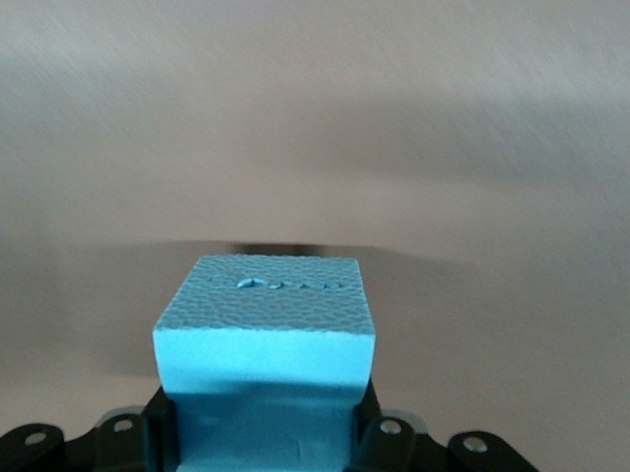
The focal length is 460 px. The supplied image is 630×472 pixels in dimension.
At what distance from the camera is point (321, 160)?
187 millimetres

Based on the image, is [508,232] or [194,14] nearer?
[194,14]

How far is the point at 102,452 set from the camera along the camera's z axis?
10.2 cm

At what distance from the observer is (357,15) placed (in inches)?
6.75

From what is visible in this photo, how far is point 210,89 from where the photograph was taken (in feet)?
0.581

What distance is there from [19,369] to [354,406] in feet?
0.556

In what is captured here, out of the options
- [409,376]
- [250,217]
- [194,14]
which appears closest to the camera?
[194,14]

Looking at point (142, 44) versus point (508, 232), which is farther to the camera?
point (508, 232)

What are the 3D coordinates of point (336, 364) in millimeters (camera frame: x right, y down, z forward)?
(6, 35, 125)

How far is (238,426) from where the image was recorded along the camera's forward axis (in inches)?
5.12

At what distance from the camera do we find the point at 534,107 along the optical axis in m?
0.183

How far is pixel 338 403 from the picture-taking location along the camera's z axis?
0.129m

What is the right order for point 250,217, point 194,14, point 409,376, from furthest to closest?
point 409,376
point 250,217
point 194,14

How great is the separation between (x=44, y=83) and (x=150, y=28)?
0.048m

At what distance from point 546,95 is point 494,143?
2.7 centimetres

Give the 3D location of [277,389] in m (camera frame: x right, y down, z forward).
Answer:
(-0.010, 0.042, 0.127)

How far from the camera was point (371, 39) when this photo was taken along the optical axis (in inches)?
6.85

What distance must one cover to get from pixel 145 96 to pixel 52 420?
162 mm

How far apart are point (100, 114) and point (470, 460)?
6.81 inches

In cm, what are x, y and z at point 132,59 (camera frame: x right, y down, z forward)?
(-7.1, -6.8, 17.3)

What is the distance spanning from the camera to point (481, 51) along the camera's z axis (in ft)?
0.579

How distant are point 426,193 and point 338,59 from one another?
0.212 ft

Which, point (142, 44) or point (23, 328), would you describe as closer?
point (142, 44)
